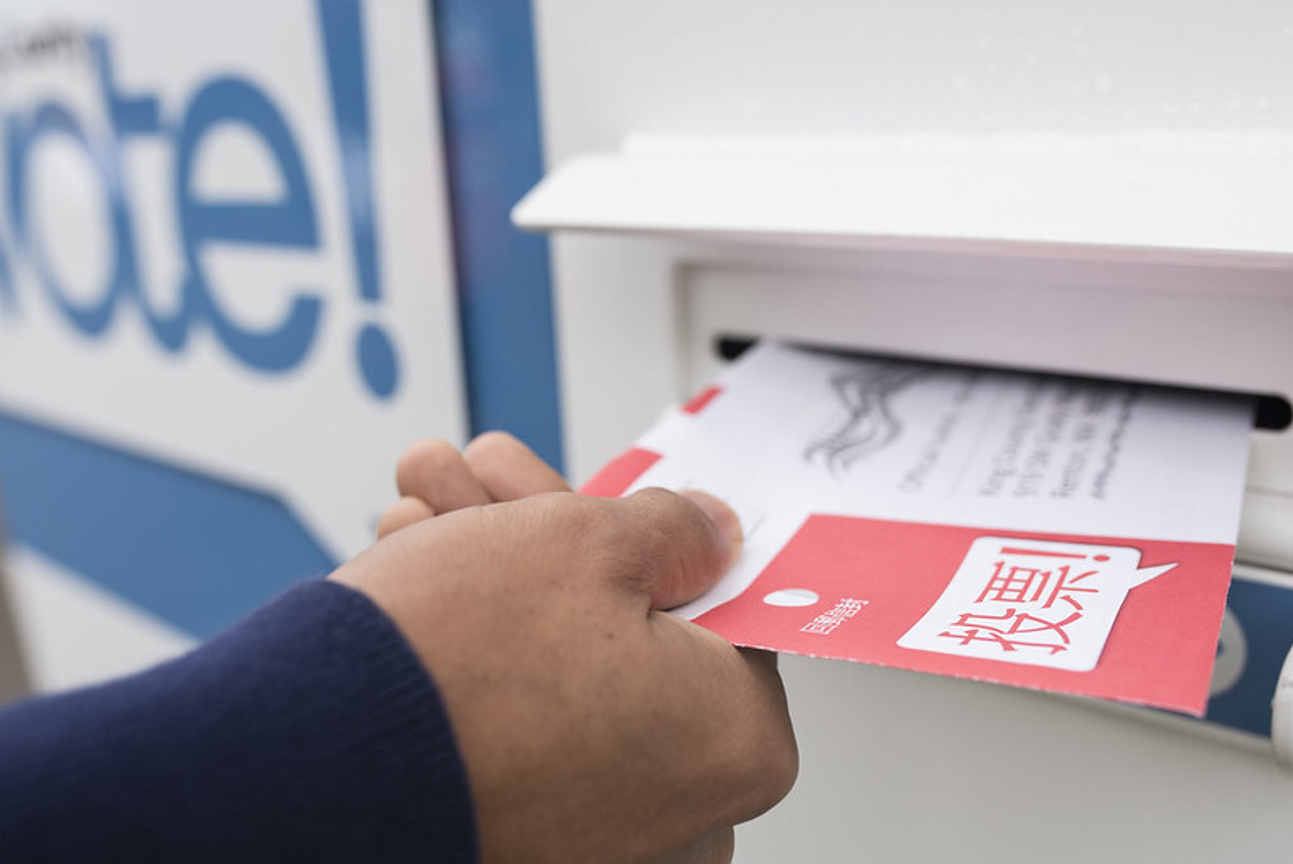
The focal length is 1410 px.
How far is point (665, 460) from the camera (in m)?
0.275
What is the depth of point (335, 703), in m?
0.201
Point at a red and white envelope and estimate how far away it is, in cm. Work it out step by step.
Pixel: (966, 518)
Edges: (607, 465), (1229, 562)
Size in the image = √((1229 - 607)² + (562 - 465)²) = 630 px
True size ≈ 11.5 cm
Distance from the camera = focal length · true size / size in the image = 1410 · 11.5 / 630 = 25.7 cm
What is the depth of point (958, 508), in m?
0.261
